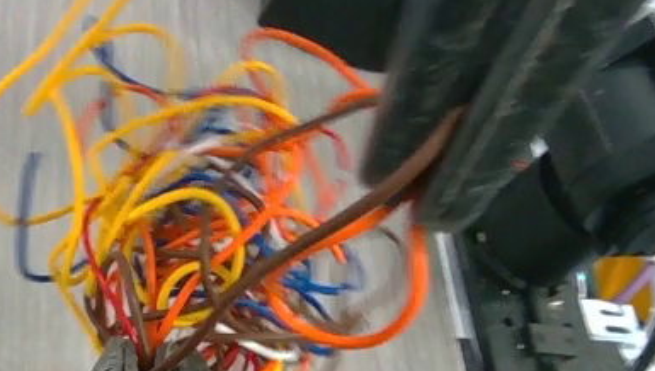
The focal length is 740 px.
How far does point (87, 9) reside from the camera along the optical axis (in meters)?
0.43

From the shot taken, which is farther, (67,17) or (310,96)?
(310,96)

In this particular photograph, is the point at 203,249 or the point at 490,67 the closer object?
the point at 490,67

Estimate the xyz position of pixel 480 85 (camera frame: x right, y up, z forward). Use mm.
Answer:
(16, 11, 89)

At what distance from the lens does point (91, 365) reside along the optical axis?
1.033ft

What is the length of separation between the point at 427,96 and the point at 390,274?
13.28 inches

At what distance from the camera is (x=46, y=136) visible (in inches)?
14.61

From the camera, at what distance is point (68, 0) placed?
430mm

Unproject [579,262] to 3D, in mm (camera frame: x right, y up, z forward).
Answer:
(128, -42, 416)

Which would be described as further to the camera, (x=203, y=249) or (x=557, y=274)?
(x=557, y=274)

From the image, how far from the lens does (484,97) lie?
0.285ft

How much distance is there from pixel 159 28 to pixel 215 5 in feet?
0.16

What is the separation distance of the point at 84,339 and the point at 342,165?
0.19m

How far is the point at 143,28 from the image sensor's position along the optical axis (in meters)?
0.44

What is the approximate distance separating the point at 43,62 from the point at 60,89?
0.82 inches

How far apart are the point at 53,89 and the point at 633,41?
0.911 ft

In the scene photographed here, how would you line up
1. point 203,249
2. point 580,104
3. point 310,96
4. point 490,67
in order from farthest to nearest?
point 310,96 → point 580,104 → point 203,249 → point 490,67

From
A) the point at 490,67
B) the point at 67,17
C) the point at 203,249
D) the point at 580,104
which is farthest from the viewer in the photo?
the point at 67,17

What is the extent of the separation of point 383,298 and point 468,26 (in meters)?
0.33

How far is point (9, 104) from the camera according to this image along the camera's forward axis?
37.2 cm

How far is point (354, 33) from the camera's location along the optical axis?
0.48 metres

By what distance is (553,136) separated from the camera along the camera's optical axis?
0.38m

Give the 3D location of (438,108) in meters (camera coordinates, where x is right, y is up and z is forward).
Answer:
(0.012, 0.009, 0.091)
